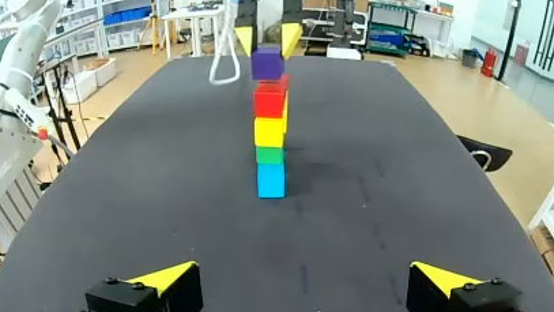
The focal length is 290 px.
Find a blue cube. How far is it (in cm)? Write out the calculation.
Position in the image: (271, 175)
Endpoints: (271, 164), (271, 198)
Size in pixels = 198 - 164 = 34 px
Real size ≈ 4.0 cm
Depth = focal length * real size / size in pixels = 290 * 4.0 / 34 = 34.1 cm
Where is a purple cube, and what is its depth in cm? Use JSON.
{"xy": [268, 63], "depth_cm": 28.0}
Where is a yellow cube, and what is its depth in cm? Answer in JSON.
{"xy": [268, 128], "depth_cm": 30.3}
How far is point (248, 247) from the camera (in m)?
0.274
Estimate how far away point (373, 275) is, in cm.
25.8
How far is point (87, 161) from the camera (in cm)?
35.3
